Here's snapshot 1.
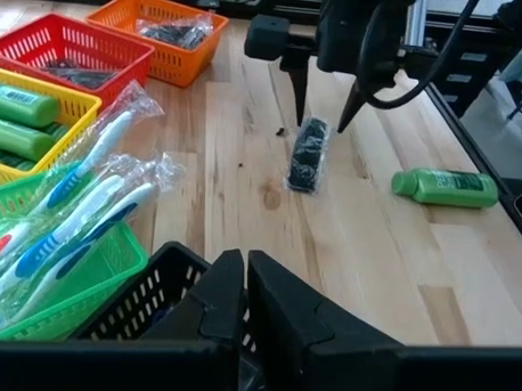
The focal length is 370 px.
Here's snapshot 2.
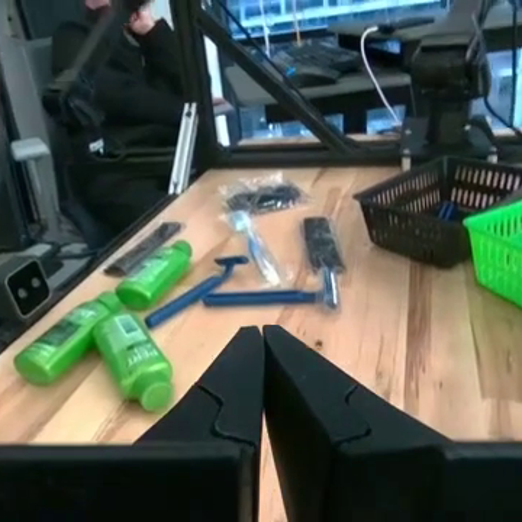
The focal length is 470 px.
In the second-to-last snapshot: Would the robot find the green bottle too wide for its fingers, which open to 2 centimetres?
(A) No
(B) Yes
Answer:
B
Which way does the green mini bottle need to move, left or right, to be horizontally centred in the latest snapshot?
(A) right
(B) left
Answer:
A
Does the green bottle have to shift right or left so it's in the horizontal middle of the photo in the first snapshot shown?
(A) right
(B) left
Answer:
B
